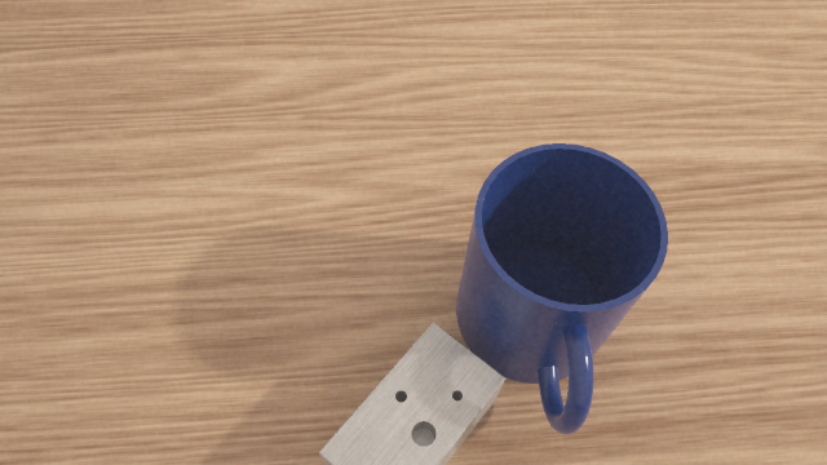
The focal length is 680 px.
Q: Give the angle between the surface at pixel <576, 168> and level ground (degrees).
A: 90
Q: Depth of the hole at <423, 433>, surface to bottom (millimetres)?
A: 14
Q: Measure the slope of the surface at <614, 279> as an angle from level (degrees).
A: 90
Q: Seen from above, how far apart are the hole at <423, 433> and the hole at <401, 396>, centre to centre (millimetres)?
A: 19
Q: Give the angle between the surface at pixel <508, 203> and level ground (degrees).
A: 90
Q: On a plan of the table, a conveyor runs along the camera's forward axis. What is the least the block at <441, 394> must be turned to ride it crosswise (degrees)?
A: 50
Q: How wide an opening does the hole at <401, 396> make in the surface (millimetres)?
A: 5
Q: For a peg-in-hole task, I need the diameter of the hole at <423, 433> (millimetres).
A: 11
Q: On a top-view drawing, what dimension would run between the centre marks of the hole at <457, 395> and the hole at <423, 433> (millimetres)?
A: 23
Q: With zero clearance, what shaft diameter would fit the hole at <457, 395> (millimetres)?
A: 5
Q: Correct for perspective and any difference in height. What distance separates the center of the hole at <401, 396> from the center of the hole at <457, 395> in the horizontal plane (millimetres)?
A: 25
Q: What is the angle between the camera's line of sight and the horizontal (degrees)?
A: 61
